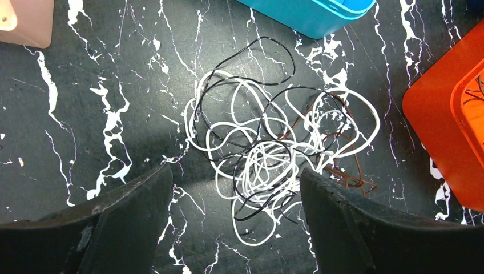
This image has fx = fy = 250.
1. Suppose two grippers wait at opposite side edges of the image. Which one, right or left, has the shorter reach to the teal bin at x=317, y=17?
Right.
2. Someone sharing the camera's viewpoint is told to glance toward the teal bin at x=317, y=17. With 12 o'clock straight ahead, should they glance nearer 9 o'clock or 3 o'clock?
3 o'clock.
